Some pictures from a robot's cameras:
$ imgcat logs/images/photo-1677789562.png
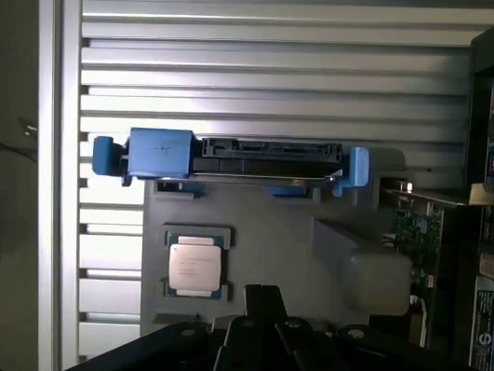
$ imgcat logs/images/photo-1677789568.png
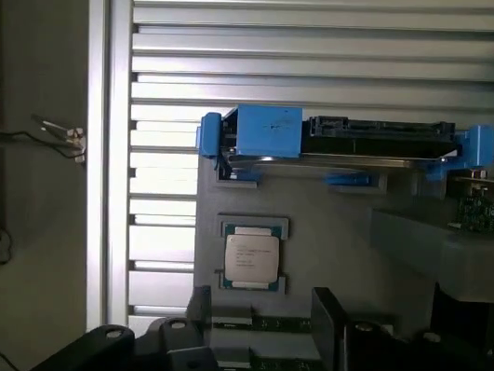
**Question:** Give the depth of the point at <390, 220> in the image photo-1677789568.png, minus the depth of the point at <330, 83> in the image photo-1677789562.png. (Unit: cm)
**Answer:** -4.6

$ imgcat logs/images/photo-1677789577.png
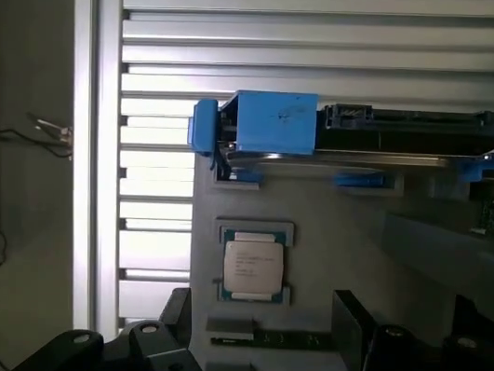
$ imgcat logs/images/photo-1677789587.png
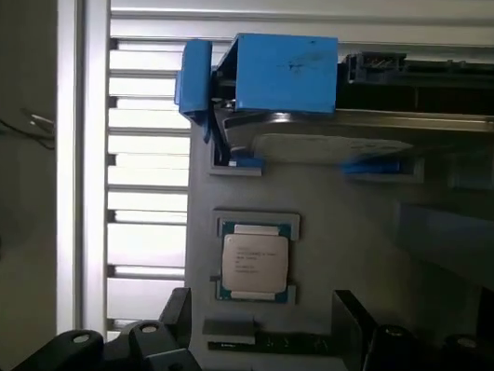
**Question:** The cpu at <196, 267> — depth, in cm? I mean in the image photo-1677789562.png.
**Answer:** 29.6

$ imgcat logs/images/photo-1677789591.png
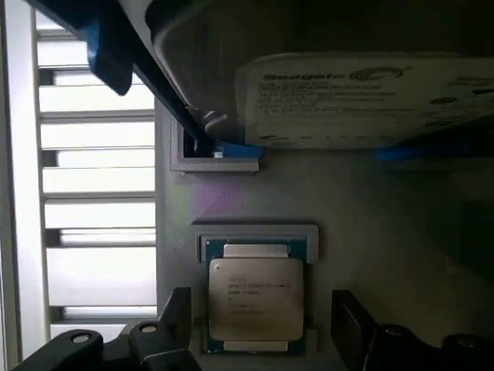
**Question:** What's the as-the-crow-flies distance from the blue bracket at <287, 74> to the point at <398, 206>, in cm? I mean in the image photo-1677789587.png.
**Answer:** 18.6

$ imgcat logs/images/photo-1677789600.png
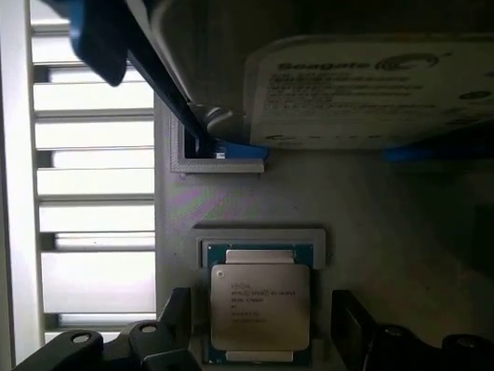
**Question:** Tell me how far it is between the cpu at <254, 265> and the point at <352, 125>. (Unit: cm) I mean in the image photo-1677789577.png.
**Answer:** 16.0

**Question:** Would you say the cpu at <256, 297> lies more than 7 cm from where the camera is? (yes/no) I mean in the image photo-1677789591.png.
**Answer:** Yes

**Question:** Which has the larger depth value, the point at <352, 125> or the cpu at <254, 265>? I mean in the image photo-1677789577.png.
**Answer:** cpu at <254, 265>

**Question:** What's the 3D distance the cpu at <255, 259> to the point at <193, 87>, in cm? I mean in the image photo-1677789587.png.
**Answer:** 16.6

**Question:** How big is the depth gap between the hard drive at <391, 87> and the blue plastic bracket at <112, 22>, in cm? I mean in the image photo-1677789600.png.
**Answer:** 2.5

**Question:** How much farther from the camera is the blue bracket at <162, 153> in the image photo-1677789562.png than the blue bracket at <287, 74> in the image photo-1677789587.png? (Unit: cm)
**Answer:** 5.8

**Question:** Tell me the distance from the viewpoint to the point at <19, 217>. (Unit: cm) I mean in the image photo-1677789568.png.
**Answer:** 111.6

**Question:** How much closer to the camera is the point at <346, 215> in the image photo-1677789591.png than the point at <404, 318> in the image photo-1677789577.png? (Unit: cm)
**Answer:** 10.5

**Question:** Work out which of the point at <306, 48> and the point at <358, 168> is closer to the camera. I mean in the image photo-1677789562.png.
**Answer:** point at <358, 168>

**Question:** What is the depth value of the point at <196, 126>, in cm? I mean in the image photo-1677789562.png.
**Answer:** 31.3

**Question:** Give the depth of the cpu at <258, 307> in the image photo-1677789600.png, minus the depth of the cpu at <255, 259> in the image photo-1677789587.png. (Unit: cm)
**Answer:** -8.5

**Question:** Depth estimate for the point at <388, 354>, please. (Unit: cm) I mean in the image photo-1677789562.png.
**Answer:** 9.7

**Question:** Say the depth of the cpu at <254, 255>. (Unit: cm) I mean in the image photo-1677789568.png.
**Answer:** 29.1

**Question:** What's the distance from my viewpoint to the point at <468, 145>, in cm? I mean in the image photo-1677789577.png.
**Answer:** 12.8

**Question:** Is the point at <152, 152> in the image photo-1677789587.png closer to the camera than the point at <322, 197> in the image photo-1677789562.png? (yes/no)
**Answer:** Yes

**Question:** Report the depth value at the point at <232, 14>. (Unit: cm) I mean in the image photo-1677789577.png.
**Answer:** 28.0

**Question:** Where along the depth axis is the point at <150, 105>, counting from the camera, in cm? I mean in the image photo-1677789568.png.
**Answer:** 30.7

